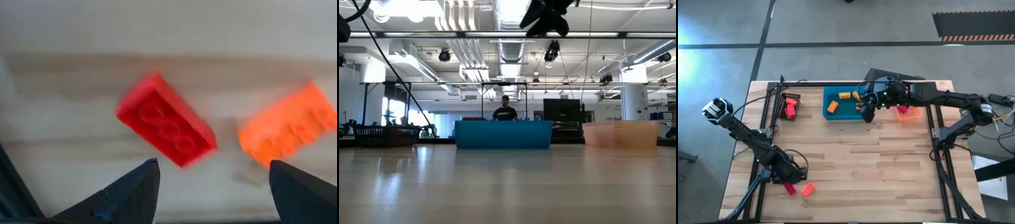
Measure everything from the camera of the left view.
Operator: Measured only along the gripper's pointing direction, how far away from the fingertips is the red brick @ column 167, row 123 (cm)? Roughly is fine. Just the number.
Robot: 4
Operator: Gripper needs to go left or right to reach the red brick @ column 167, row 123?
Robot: left
